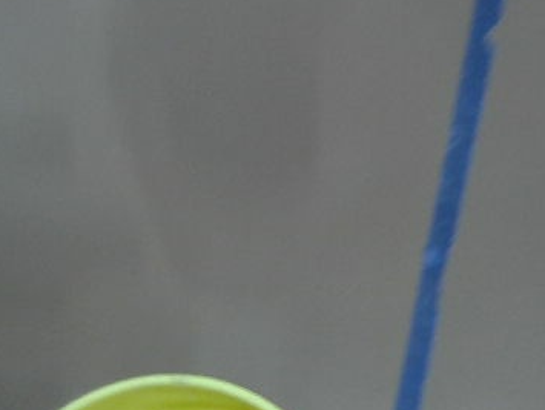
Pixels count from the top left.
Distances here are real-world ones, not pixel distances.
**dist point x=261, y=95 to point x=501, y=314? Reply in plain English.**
Estimated: 12.3 centimetres.

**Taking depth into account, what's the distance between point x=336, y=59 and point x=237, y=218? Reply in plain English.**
That's roughly 7.7 centimetres.

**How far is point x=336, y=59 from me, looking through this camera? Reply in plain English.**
Close to 26.3 centimetres.

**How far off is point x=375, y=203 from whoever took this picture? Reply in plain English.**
It's 27.2 centimetres away.

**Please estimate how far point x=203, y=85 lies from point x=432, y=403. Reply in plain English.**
Looks like 15.5 centimetres.

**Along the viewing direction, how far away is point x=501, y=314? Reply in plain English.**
I'd estimate 26.7 centimetres.

